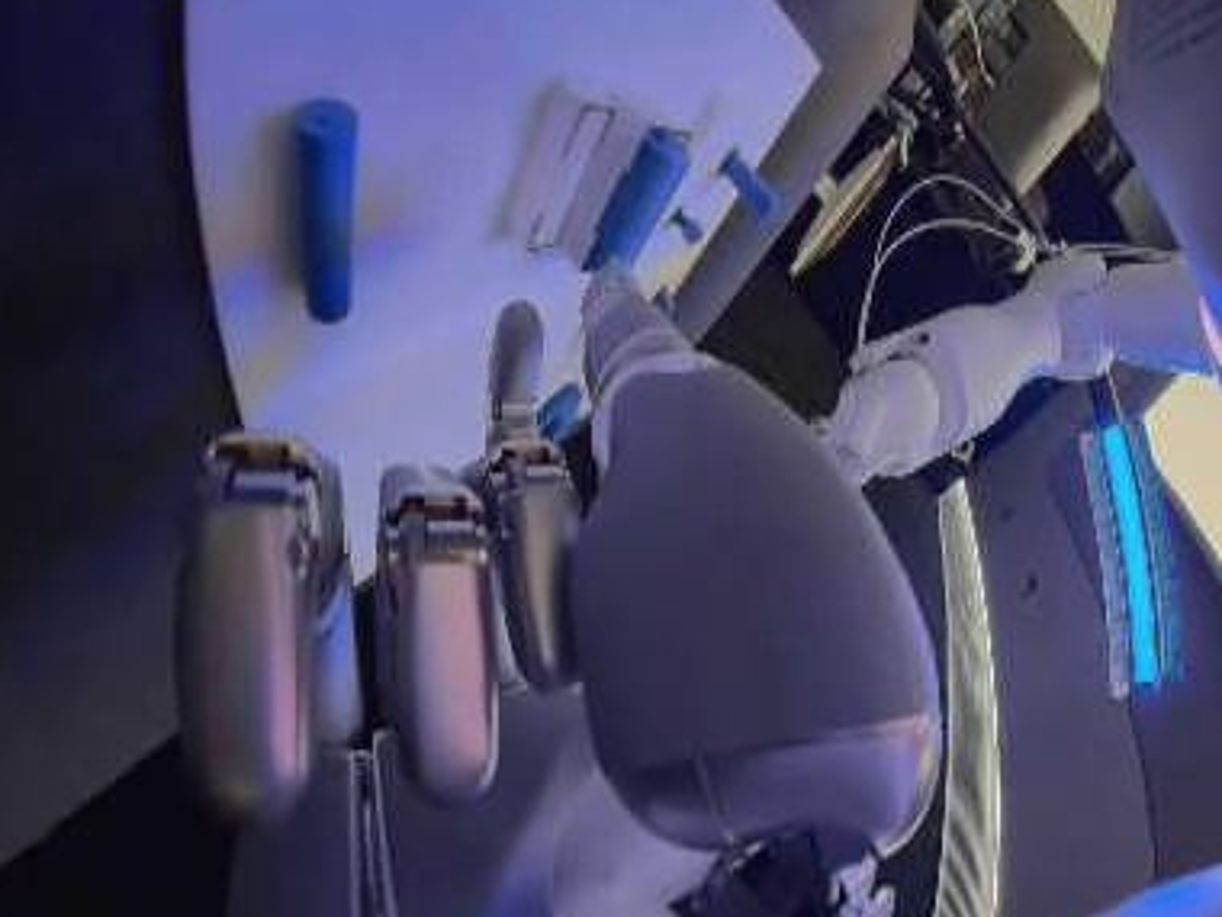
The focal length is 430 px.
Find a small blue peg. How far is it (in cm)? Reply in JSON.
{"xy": [323, 207], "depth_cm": 8.4}
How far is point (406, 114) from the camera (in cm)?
9.9
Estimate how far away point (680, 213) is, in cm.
26.1
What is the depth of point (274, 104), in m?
0.071
